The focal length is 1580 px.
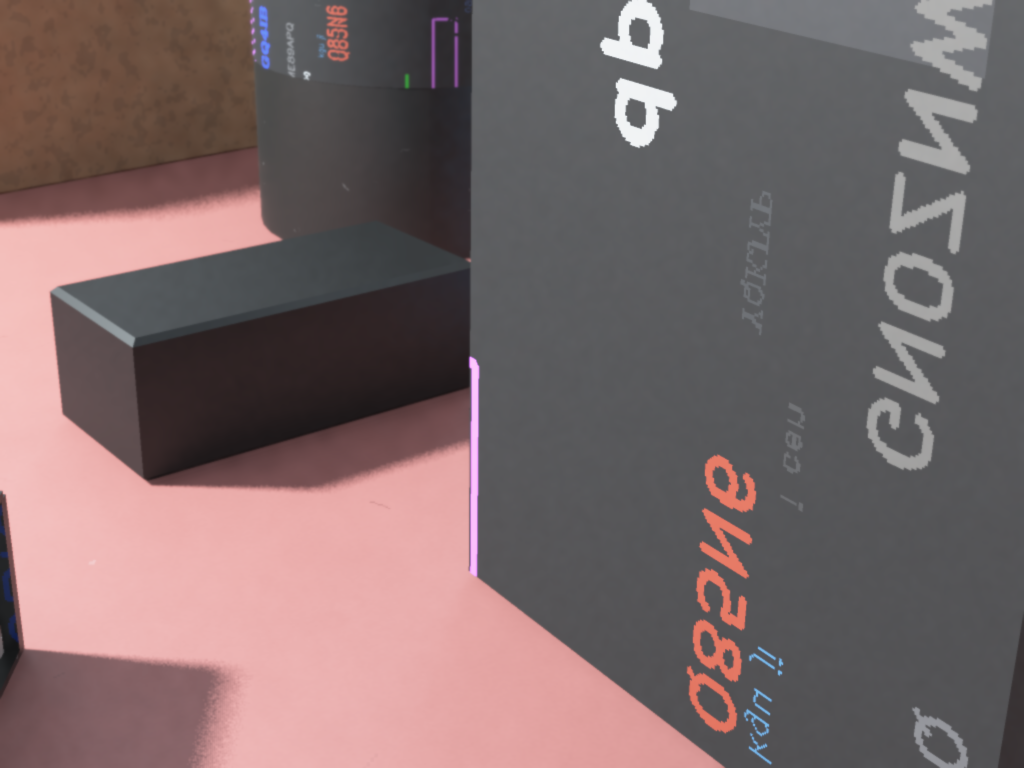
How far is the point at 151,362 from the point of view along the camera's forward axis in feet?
0.818

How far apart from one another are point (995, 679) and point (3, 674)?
12.4cm

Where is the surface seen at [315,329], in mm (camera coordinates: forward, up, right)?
(267, 9, -33)

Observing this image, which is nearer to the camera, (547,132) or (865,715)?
(865,715)

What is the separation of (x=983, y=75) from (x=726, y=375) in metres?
0.048

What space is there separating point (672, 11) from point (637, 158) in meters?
0.018

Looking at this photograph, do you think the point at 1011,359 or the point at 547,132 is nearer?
the point at 1011,359

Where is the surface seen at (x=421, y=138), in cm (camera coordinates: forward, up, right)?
(35.0, 5.5, -2.0)

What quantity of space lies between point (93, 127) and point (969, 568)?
31.9cm

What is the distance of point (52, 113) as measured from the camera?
1.335ft

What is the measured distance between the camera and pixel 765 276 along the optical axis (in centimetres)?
16.4

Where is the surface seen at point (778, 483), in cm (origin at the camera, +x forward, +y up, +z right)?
(16.9, -1.1, 2.9)

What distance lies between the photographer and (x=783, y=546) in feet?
0.561

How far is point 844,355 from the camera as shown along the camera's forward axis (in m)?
0.157

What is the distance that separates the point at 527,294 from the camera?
7.96 inches

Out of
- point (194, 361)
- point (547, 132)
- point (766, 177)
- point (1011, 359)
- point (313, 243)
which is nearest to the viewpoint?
point (1011, 359)

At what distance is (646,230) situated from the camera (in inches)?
7.05

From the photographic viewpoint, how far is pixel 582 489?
20.1 centimetres

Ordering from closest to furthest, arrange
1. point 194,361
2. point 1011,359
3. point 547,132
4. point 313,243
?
point 1011,359 < point 547,132 < point 194,361 < point 313,243

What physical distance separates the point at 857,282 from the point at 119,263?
0.781ft

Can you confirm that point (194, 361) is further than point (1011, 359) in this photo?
Yes

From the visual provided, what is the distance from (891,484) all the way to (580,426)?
0.052 meters

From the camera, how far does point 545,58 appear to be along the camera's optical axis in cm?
18.8
